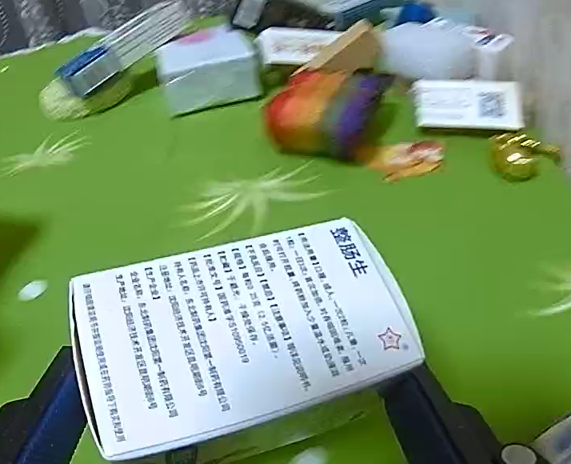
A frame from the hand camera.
Measured in 3D, the distance from the spot at (x=5, y=162) to the spot at (x=182, y=149) is 6 inches.
The camera sees the spot at (x=325, y=410) at a depth of 4 inches.
In this image, the depth of the spot at (x=211, y=271) is roughly 4 inches.
Along the camera's viewing axis, the spot at (x=457, y=295) is 8 inches out.
The vector from the spot at (x=457, y=295) to the spot at (x=325, y=410) has a length of 5 inches.
